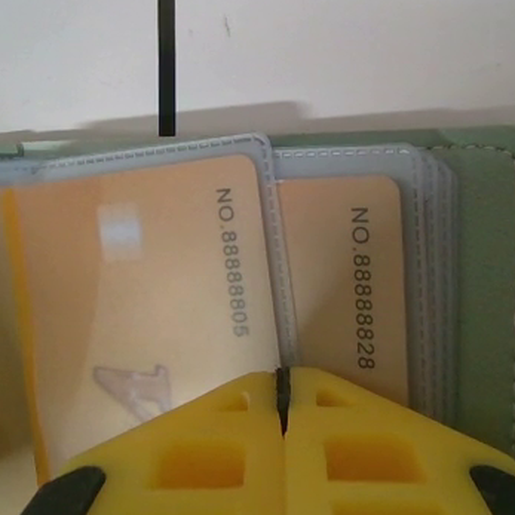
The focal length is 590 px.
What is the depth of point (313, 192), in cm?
9.1
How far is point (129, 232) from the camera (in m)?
0.10
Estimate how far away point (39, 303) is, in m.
0.11
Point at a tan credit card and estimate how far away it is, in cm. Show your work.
Pixel: (340, 220)
Edge pixels: (293, 294), (404, 289)
Apparent size = √((404 − 293)² + (294 − 289)²) = 111 px
Actual size ≈ 1.7 cm
Distance = focal length × actual size / apparent size = 590 × 1.7 / 111 = 9.0 cm
